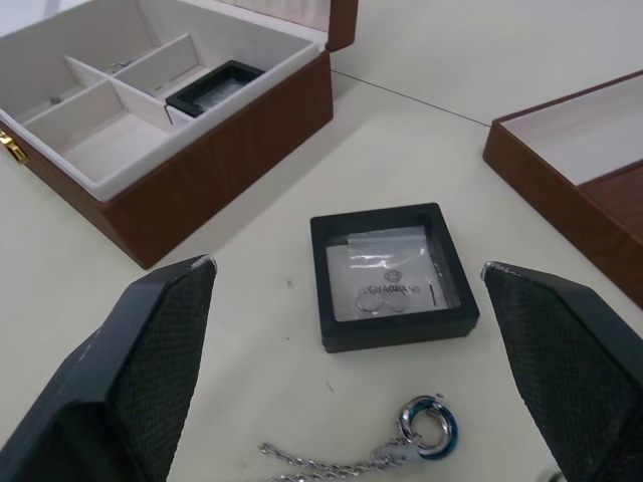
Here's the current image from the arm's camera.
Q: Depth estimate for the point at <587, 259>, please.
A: It's roughly 20.0 cm from the lens.
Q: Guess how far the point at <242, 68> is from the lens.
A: Estimated at 30.2 cm.
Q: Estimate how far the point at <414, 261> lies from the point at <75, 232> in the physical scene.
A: Just about 20.2 cm.
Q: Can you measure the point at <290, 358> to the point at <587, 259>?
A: I'd say 15.9 cm.
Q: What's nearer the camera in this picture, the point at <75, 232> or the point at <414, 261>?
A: The point at <414, 261> is closer.
